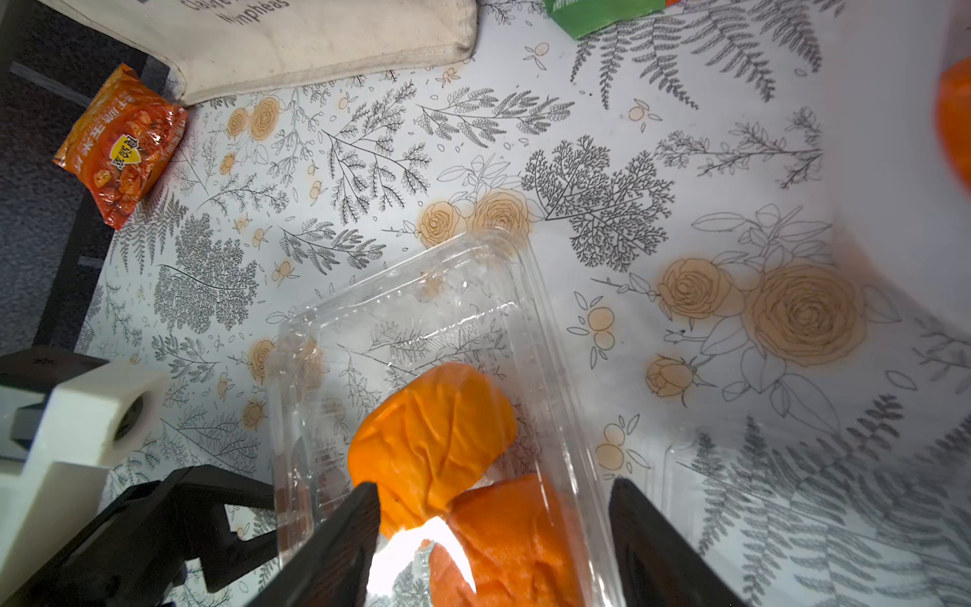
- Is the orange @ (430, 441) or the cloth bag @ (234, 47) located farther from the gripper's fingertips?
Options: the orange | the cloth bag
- the cloth bag
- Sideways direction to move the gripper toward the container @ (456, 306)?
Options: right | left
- left
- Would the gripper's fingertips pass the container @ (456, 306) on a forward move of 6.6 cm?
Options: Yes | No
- No
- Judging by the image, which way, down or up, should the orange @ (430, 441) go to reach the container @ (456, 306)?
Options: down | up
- up
